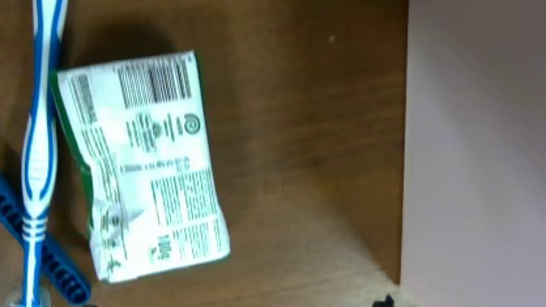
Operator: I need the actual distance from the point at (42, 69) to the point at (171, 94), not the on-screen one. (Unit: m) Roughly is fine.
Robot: It's about 0.06 meters.
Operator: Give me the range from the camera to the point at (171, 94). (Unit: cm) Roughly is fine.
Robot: The point at (171, 94) sits about 16 centimeters away.
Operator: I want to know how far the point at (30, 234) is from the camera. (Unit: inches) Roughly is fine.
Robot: I'd estimate 6 inches.
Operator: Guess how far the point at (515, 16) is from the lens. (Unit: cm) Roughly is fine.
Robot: 16 centimeters or so.
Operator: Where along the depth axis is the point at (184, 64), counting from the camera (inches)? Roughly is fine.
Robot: Its depth is about 6 inches.
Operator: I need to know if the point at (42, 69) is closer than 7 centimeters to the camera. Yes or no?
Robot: No.
